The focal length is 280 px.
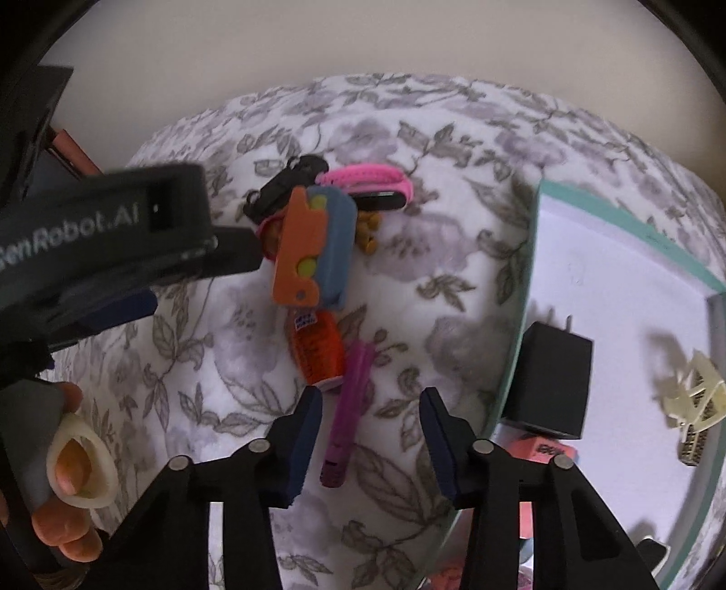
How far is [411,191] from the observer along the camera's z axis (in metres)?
0.176

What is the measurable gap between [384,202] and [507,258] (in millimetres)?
88

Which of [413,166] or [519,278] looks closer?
[519,278]

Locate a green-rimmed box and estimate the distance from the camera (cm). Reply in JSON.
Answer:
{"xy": [567, 200], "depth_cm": 14.2}

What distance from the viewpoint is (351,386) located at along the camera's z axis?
0.138m

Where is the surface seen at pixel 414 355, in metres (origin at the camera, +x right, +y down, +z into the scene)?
(0.026, 0.019, 0.153)

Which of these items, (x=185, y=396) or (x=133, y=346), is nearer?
(x=185, y=396)

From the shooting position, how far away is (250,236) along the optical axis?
10.2 centimetres

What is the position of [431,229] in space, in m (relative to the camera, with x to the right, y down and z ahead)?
(0.042, -0.060, 0.176)

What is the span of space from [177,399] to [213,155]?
305mm

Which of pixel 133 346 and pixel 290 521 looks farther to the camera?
pixel 133 346

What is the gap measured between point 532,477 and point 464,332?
96 millimetres

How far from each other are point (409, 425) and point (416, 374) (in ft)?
0.094

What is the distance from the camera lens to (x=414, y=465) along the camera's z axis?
5.24 inches

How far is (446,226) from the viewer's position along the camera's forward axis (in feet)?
0.571

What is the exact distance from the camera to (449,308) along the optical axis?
0.515ft

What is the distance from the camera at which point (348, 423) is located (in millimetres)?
134

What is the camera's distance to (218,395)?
0.552 ft
